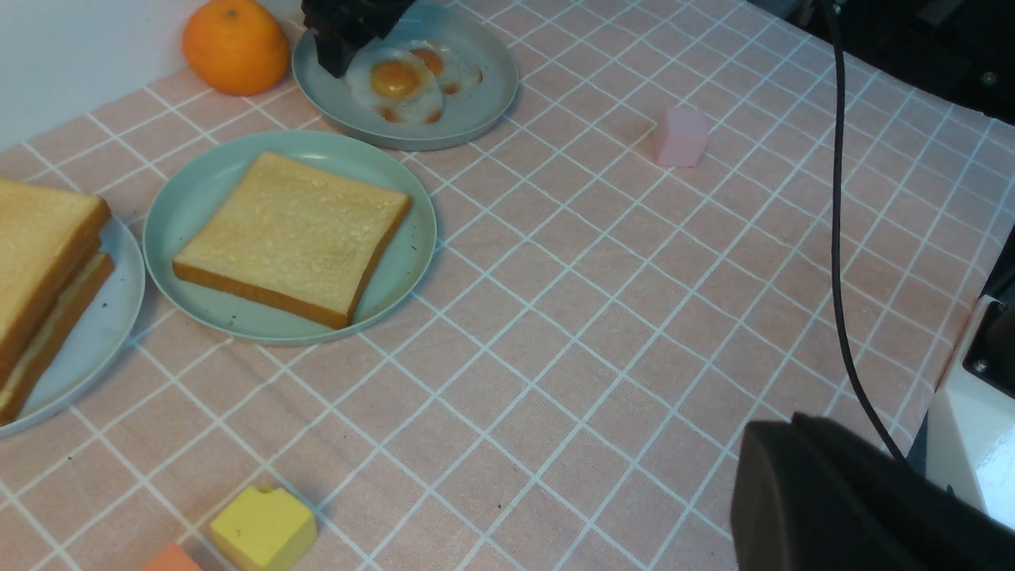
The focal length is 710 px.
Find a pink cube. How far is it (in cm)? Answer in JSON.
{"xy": [682, 129], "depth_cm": 58.3}
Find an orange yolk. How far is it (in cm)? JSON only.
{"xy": [392, 76], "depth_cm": 59.3}
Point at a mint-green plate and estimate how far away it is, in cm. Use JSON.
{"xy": [195, 191], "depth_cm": 50.8}
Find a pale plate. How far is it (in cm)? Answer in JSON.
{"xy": [100, 334], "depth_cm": 43.7}
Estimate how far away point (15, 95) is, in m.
0.500
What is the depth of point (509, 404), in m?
0.450
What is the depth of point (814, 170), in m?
0.629
